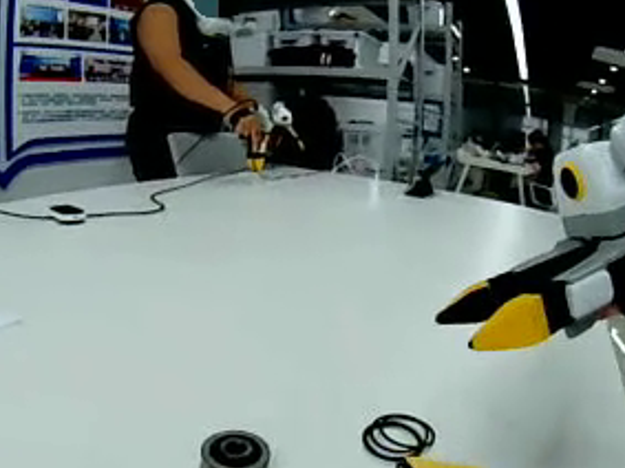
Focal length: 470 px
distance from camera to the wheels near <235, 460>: 10 inches
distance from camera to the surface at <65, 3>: 76 inches
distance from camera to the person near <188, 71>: 53 inches
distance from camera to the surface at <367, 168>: 99 inches
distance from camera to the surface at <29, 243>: 25 inches
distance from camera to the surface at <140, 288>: 21 inches
